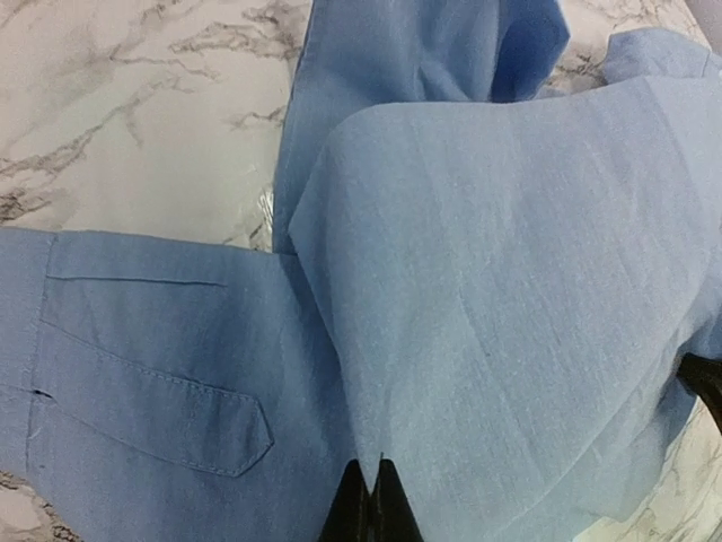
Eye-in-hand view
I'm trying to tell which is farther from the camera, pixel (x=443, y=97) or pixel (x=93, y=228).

Pixel (x=443, y=97).

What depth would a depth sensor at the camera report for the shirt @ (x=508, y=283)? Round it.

14 centimetres.

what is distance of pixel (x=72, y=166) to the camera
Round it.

13 centimetres.

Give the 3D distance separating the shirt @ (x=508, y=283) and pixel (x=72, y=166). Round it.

19 centimetres.

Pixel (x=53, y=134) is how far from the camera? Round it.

13 centimetres.

